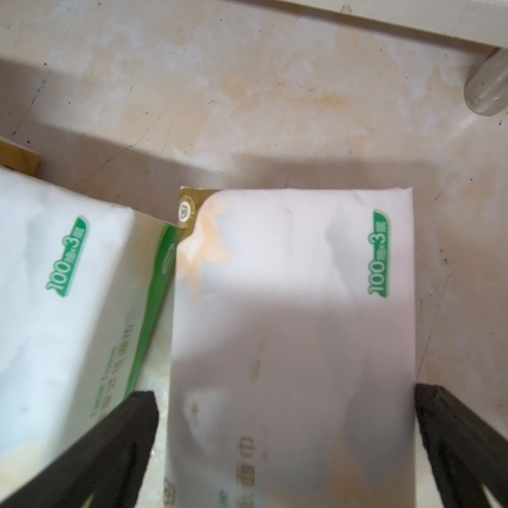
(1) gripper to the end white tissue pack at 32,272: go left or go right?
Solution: Pretty sure it's left.
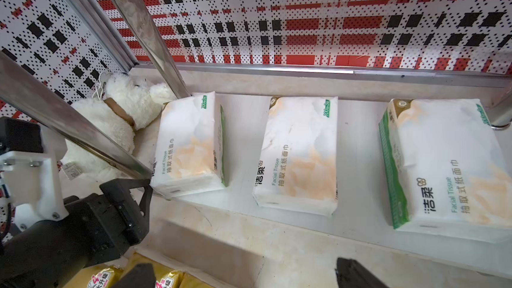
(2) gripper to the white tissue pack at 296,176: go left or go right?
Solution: Pretty sure it's right.
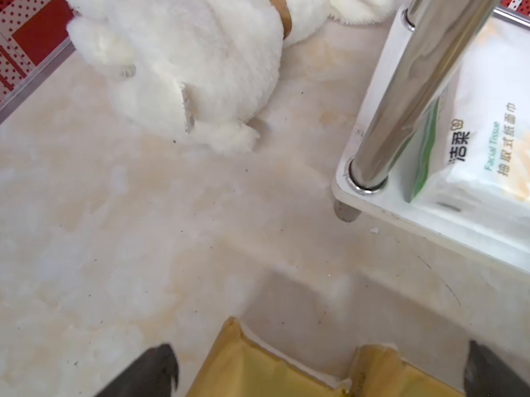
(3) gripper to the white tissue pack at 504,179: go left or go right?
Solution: Pretty sure it's right.
